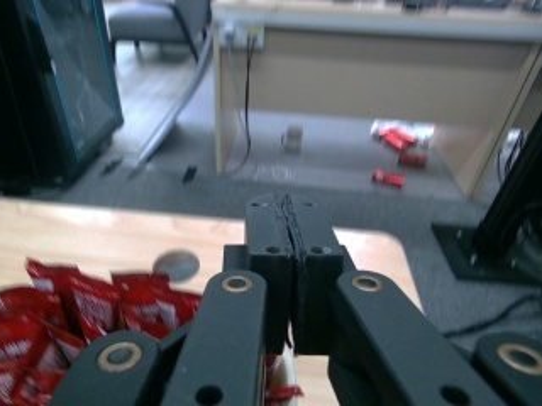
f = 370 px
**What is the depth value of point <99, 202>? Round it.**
151 cm.

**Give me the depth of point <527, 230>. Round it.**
150 cm.

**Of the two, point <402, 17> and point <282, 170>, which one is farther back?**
Point <282, 170>.

